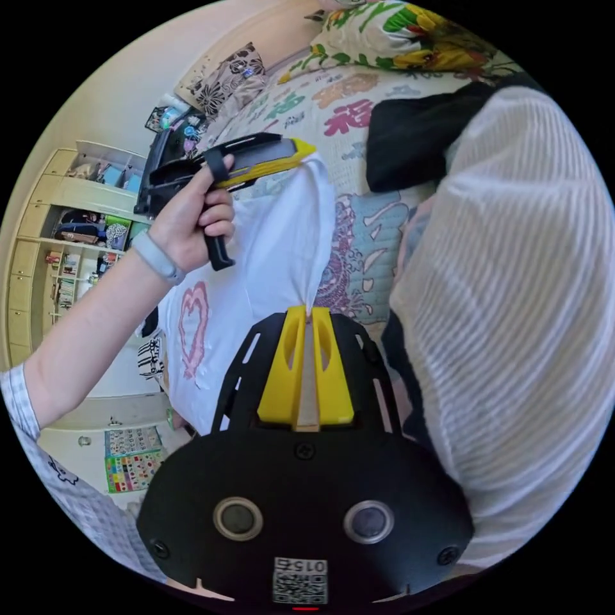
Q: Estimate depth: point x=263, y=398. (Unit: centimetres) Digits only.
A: 6.5
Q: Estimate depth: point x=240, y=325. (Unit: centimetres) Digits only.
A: 29.9
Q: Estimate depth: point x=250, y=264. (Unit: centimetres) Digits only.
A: 28.9
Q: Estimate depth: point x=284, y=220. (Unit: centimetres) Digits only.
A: 25.3
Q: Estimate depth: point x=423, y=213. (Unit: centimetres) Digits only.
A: 12.7
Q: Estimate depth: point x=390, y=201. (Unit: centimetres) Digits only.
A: 18.0
